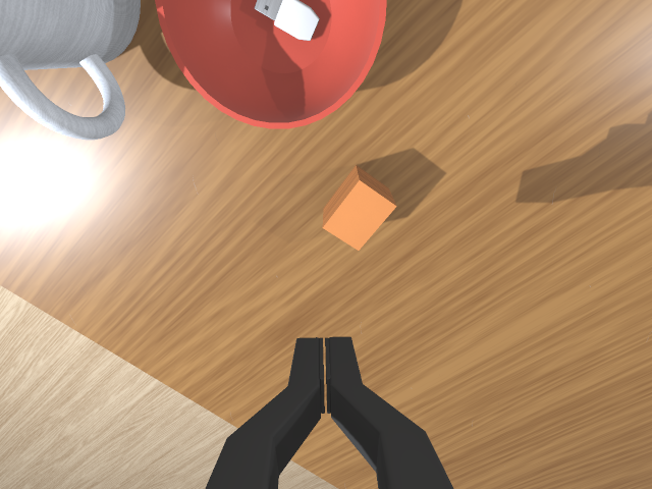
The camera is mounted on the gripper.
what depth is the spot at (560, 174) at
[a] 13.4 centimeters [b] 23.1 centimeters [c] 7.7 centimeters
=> [b]
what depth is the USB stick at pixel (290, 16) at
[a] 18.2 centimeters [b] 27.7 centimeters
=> [a]
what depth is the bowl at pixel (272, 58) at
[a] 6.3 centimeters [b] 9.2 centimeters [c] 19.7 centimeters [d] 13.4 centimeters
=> [c]
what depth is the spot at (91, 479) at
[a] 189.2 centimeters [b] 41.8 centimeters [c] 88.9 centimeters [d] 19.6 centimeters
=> [a]
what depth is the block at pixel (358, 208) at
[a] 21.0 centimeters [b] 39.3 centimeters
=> [a]
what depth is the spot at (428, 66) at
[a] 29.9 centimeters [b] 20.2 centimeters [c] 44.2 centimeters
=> [b]
